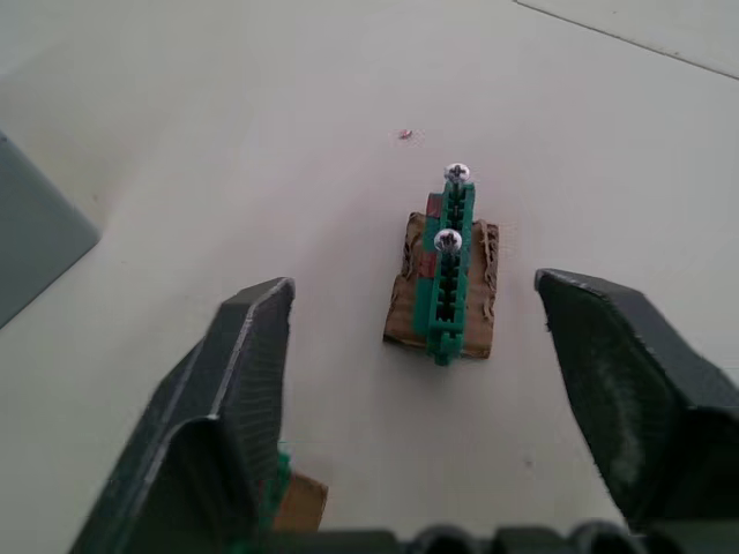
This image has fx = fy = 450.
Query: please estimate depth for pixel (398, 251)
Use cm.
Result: 13.5 cm.
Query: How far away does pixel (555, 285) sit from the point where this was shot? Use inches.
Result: 3.7 in.
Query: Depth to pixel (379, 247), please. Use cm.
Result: 13.5 cm.
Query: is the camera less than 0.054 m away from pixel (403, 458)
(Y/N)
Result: N.
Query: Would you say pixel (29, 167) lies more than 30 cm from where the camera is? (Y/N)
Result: N.
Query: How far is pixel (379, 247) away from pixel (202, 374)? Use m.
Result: 0.079 m.
